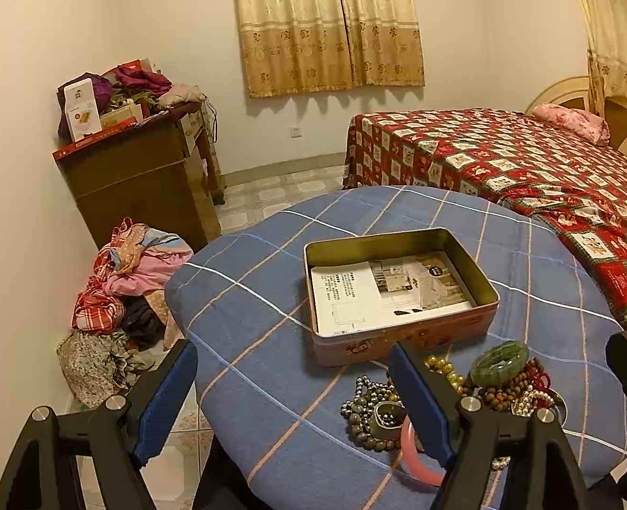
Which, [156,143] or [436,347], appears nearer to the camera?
[436,347]

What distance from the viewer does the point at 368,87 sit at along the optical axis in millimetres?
2143

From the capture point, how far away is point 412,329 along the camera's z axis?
25.2 centimetres

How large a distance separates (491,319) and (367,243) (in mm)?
185

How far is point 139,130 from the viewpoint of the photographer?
93.4 centimetres

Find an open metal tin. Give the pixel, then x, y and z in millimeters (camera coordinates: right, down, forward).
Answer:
(489, 291), at (194, 38, 275)

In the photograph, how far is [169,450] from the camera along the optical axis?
0.698 metres

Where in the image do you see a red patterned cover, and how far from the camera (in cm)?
(525, 176), 60.2 cm

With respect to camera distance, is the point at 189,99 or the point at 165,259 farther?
the point at 189,99

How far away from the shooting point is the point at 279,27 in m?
1.666

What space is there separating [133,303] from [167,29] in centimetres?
198.8

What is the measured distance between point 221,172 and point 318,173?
2.670 ft

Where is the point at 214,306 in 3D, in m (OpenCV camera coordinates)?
(-0.121, 0.062, 0.338)

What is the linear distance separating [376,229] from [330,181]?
1.834 metres

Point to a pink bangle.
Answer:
(412, 457)

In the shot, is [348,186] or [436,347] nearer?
[436,347]

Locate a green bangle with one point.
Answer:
(499, 361)

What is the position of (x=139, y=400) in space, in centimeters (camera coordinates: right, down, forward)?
(-5.0, 4.2, 6.6)

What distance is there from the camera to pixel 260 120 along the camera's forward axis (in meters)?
2.124

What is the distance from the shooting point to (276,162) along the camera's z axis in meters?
2.372

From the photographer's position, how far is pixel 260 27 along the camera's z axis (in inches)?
64.15

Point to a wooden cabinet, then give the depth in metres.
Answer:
(138, 176), 1.039 metres
